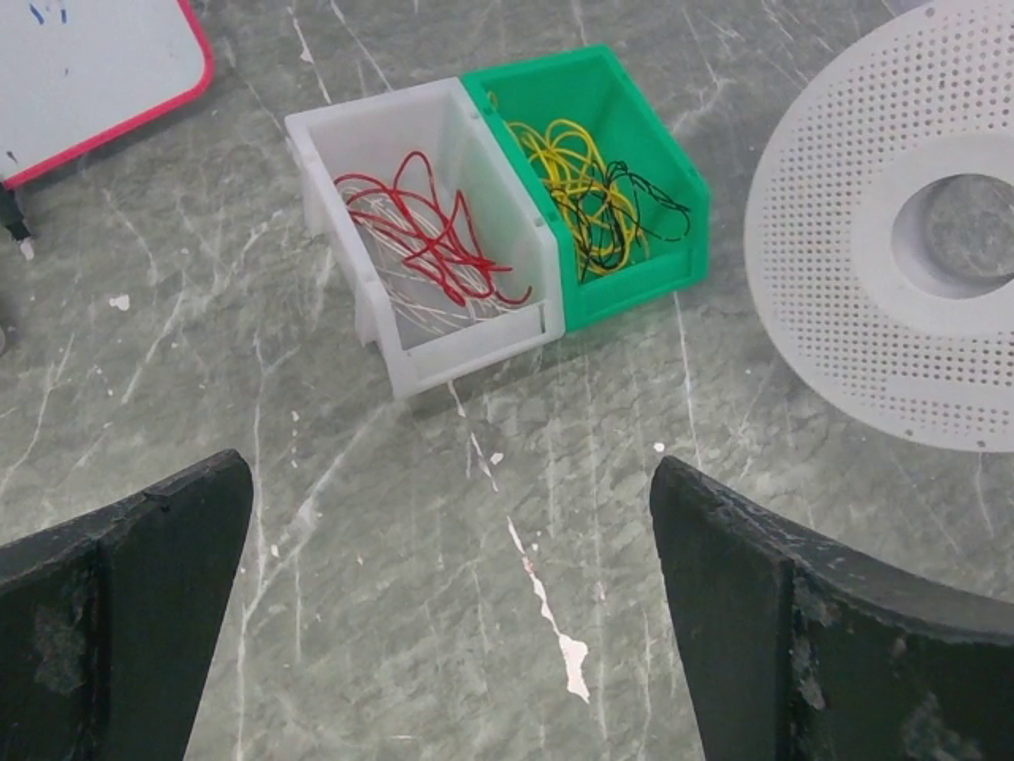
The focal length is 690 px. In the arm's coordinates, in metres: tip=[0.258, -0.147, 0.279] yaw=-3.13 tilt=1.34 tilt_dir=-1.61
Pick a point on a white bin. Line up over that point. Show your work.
White bin: pixel (465, 357)
Spot straight below the gripper: (379, 616)
Error right in the picture: about 0.040 m
Error up in the picture: about 0.148 m
Picture right, in the arm's axes = (cos(yaw), sin(yaw)) = (cos(-3.13), sin(-3.13)) = (-1.000, -0.012)
Picture up, in the arm's axes = (-sin(yaw), cos(yaw)) = (0.012, -1.000)
Move = error right * picture right + error up * picture up = 0.040 * (-1.000, -0.012) + 0.148 * (0.012, -1.000) = (-0.038, -0.148) m
Target = tip + move = (0.258, -0.147) + (-0.038, -0.148) = (0.220, -0.295) m
Distance to move = sqrt((-0.038)^2 + (-0.148)^2) = 0.153 m
Already lined up (within 0.02 m)? 0.153 >= 0.02, so no
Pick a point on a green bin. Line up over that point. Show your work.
Green bin: pixel (631, 286)
Spot straight below the gripper: (379, 616)
Error right in the picture: about 0.151 m
Error up in the picture: about 0.211 m
Picture right, in the arm's axes = (cos(yaw), sin(yaw)) = (cos(-3.13), sin(-3.13)) = (-1.000, -0.012)
Picture up, in the arm's axes = (-sin(yaw), cos(yaw)) = (0.012, -1.000)
Move = error right * picture right + error up * picture up = 0.151 * (-1.000, -0.012) + 0.211 * (0.012, -1.000) = (-0.148, -0.213) m
Target = tip + move = (0.258, -0.147) + (-0.148, -0.213) = (0.110, -0.360) m
Distance to move = sqrt((-0.148)^2 + (-0.213)^2) = 0.259 m
Already lined up (within 0.02 m)? 0.259 >= 0.02, so no
